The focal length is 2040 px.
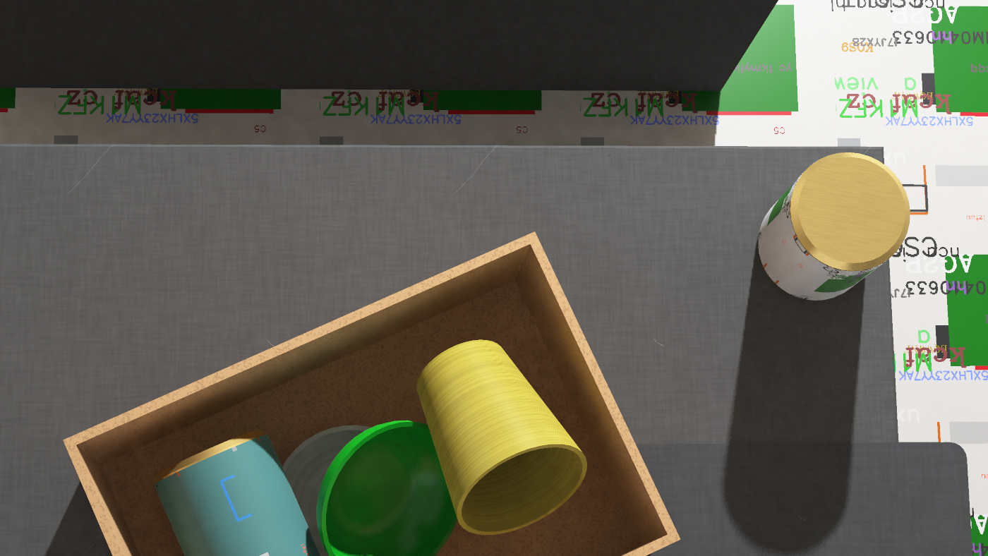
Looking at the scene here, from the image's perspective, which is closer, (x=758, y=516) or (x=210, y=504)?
(x=210, y=504)

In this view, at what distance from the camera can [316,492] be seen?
4.226 feet

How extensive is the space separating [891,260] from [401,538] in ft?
2.912

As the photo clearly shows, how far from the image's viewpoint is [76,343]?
4.276 ft

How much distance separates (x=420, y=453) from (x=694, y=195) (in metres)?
0.257

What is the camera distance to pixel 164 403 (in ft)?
3.870

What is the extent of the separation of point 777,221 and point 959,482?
0.213 m

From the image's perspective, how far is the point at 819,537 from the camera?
1311 mm

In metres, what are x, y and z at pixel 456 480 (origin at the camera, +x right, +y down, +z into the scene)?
(-0.021, 0.115, 1.166)

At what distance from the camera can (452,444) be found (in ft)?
3.855

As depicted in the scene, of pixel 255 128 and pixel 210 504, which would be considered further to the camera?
pixel 255 128

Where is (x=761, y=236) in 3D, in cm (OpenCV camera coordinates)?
(17.4, -2.7, 133.2)

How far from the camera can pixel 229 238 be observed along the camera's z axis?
1323mm

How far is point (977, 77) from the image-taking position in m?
2.049

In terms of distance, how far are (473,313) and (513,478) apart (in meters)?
0.138

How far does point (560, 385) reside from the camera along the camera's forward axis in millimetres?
1315

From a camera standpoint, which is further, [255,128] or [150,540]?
[255,128]
